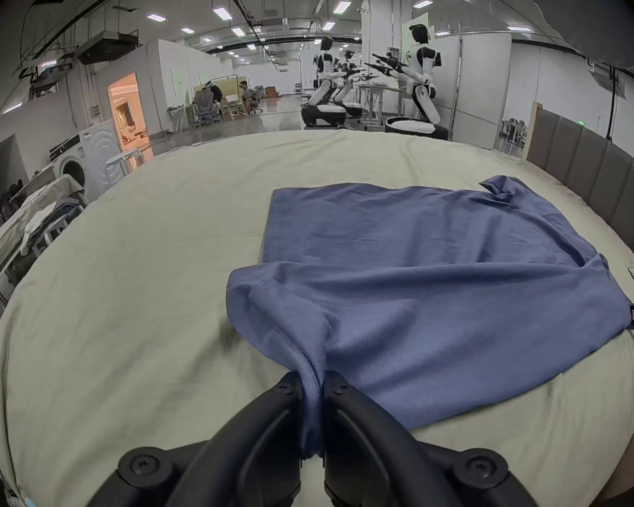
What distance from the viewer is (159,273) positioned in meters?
0.225

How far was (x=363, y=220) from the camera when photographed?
28.6 centimetres

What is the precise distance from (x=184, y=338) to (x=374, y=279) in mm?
172

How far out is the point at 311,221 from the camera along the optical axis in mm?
286

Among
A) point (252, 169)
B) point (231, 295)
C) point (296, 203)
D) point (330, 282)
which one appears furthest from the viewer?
point (252, 169)

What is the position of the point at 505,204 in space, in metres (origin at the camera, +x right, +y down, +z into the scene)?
(0.358, -0.103, 0.339)

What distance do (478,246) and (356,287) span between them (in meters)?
0.177

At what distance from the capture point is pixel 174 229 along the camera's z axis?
11.63 inches

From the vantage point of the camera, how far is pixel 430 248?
0.245 metres

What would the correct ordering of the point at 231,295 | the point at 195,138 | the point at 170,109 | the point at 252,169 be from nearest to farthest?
the point at 231,295 < the point at 252,169 < the point at 195,138 < the point at 170,109

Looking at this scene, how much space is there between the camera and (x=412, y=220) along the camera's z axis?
28.1 centimetres

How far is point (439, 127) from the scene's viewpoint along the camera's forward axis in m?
2.141

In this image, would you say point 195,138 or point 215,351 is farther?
point 195,138

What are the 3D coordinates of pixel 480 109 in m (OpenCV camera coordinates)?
(2.064, -1.896, 2.079)

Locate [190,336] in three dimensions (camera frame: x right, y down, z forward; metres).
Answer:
(-0.105, 0.067, 0.163)

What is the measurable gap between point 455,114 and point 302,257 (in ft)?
12.490

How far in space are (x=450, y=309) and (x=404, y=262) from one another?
69mm

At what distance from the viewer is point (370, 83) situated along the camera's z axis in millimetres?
3175

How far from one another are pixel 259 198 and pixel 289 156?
0.240 metres

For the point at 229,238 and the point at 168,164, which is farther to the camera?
the point at 168,164

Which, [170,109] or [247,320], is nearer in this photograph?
[247,320]

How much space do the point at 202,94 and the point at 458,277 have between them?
7225 mm

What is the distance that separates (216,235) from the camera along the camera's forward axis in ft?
0.902
